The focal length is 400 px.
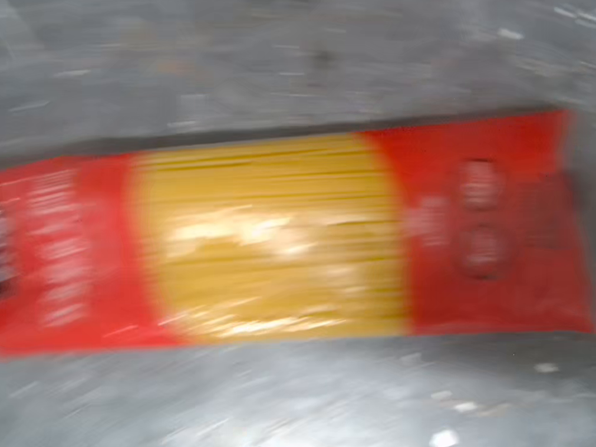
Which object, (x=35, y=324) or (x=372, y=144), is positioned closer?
(x=372, y=144)

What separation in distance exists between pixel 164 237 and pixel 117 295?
0.032 meters

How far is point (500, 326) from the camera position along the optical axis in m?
0.146

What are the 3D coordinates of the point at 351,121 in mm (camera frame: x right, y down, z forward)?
(27, -46, 194)

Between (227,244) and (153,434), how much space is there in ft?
0.331

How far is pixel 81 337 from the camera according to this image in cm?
19.6

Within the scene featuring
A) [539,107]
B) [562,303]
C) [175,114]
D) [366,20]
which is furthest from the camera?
[175,114]

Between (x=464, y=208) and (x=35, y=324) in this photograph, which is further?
(x=35, y=324)

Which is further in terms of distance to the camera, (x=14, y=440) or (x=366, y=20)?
(x=14, y=440)

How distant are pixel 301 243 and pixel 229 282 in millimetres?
35

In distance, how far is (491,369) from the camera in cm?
16.4

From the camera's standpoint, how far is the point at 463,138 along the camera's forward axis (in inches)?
6.12

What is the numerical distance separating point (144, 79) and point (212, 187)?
8.2cm

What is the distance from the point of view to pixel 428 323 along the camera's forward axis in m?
0.154

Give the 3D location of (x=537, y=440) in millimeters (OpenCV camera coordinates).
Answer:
(106, 91, 155)

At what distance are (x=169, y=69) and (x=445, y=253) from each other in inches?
6.47

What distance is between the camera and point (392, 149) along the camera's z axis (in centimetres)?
16.4

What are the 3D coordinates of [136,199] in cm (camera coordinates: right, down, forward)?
(-6.7, -0.9, 18.9)

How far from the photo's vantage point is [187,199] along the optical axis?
183 mm

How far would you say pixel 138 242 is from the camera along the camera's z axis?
188 mm

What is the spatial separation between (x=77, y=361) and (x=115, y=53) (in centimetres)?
14.8

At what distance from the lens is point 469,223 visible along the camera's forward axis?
0.150 m

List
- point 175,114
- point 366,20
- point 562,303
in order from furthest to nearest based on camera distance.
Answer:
1. point 175,114
2. point 366,20
3. point 562,303
